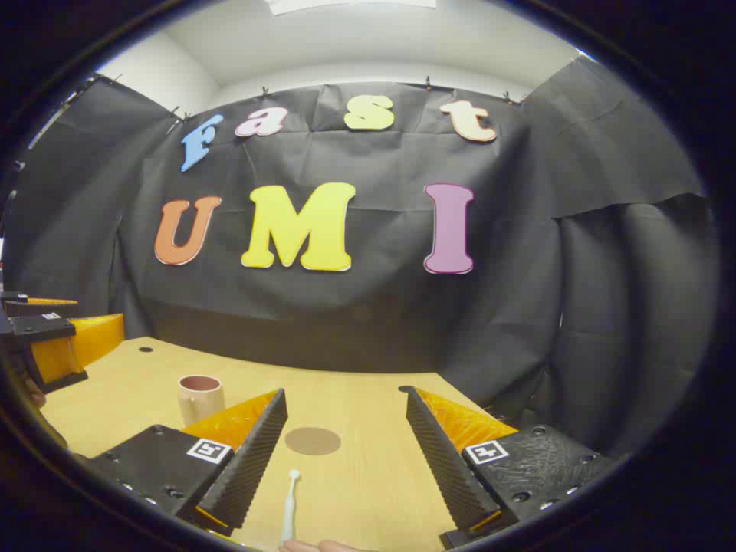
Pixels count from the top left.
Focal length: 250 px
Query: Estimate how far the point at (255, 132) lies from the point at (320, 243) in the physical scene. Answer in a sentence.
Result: As the crow flies, the point at (320, 243) to the point at (255, 132) is 27.8 in.
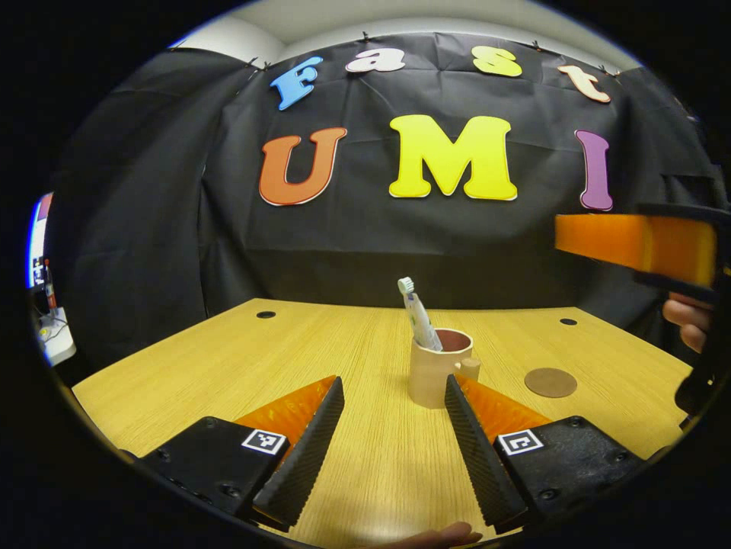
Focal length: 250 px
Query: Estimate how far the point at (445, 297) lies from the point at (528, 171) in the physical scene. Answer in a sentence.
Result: As the crow flies, the point at (528, 171) to the point at (445, 297) is 17.8 in.
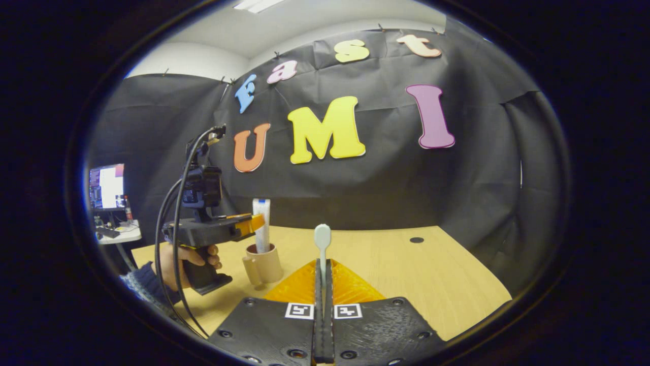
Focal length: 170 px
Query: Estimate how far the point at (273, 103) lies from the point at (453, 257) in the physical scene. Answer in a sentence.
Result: As the crow flies, the point at (453, 257) to the point at (273, 103) is 46.2 in.
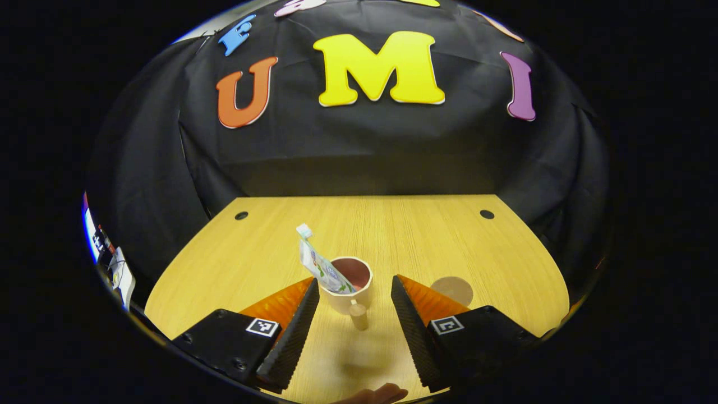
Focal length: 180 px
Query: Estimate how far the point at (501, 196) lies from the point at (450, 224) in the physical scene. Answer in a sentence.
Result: As the crow flies, the point at (450, 224) to the point at (501, 196) is 13.3 in.
